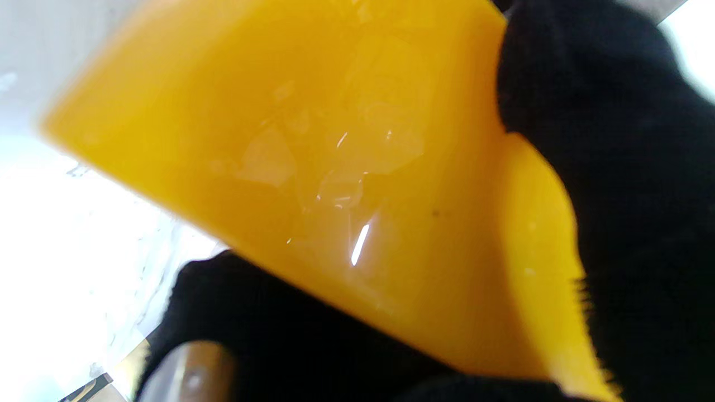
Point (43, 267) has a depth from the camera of 213 millimetres.
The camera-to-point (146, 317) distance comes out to 520 millimetres.
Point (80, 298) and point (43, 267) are 103 millimetres apart.
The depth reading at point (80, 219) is 200 millimetres.
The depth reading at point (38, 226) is 179 millimetres.
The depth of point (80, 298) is 291 millimetres.
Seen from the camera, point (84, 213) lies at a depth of 199 millimetres.
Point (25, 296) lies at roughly 225 millimetres from the camera.
